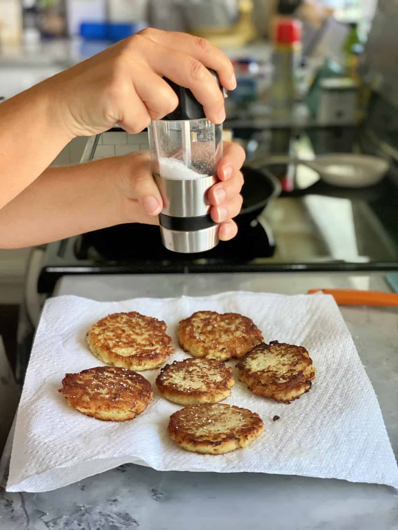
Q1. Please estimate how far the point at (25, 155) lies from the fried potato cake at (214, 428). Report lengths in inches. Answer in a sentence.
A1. The distance separating the point at (25, 155) and the fried potato cake at (214, 428) is roughly 10.6 inches.

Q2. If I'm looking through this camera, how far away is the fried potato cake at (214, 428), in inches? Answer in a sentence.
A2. Judging by eye, the fried potato cake at (214, 428) is 30.5 inches from the camera.

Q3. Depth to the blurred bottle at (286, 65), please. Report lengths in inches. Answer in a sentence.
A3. Along the camera's viewing axis, the blurred bottle at (286, 65) is 75.6 inches out.

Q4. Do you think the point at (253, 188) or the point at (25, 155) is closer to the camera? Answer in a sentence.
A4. In the depth comparison of the point at (253, 188) and the point at (25, 155), the closer one is the point at (25, 155).

